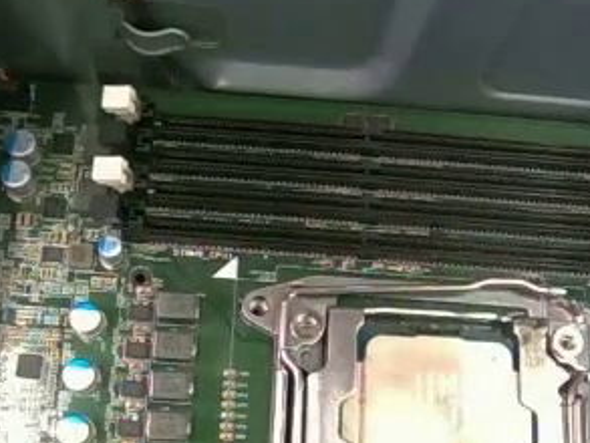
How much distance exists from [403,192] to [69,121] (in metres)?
0.098

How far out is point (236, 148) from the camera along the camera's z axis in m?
0.230

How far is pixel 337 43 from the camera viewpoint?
22.0 centimetres

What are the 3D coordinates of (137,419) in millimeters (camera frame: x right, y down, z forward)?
(-41, 52, 202)

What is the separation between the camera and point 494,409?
0.205 m

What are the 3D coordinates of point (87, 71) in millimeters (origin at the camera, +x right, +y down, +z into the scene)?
(-59, -42, 229)

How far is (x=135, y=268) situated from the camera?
21.6cm

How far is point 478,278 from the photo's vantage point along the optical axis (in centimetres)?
22.3

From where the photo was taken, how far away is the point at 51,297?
0.211m

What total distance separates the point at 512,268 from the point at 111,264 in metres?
0.111

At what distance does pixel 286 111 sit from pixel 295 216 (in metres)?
0.032

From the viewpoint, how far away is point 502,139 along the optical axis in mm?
236

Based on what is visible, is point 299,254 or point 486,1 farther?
point 299,254

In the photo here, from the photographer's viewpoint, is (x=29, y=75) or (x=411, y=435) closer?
(x=411, y=435)

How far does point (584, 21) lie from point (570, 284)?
71 mm

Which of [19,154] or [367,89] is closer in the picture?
[19,154]

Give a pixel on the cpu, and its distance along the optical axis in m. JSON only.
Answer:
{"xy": [435, 417], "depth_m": 0.203}

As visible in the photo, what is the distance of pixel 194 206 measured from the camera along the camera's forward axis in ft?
0.730
